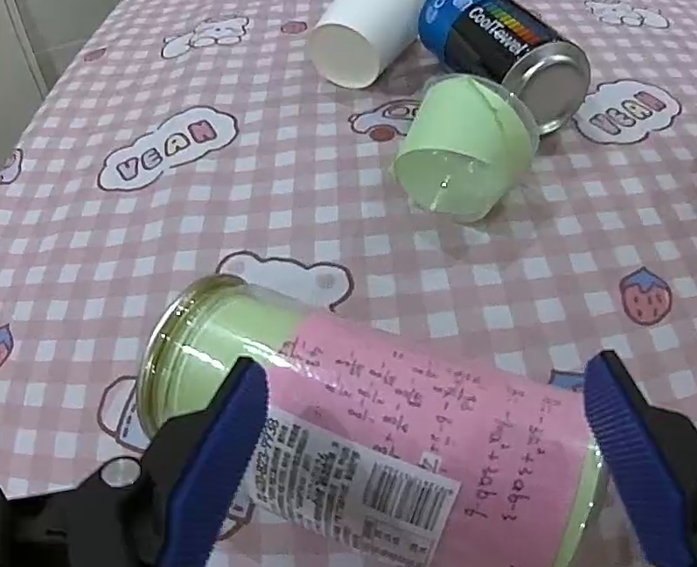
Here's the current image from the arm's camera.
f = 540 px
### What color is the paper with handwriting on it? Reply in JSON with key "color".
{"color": "pink"}

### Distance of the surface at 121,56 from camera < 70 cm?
Yes.

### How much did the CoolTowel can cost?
Can't tell from the photo

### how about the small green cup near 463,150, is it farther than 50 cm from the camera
No.

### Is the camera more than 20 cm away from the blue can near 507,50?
Yes.

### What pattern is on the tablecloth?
Checks with cartoon drawings

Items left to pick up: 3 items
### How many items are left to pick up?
3 items

